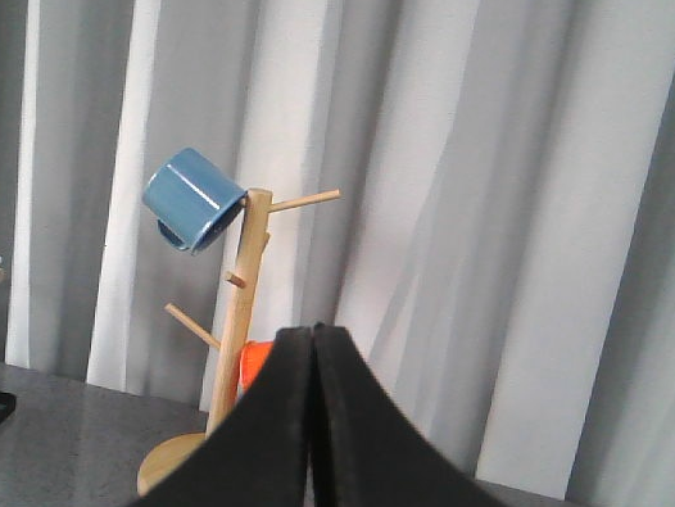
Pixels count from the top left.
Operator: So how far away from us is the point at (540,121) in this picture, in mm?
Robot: roughly 621 mm
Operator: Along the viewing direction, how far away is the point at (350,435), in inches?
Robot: roughly 3.1 in
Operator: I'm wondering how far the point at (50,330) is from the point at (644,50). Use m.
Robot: roughly 0.687 m
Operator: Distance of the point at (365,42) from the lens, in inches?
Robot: roughly 24.6 in
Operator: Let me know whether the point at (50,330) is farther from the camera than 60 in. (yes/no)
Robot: no
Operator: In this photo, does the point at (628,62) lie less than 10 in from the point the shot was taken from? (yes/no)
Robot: no
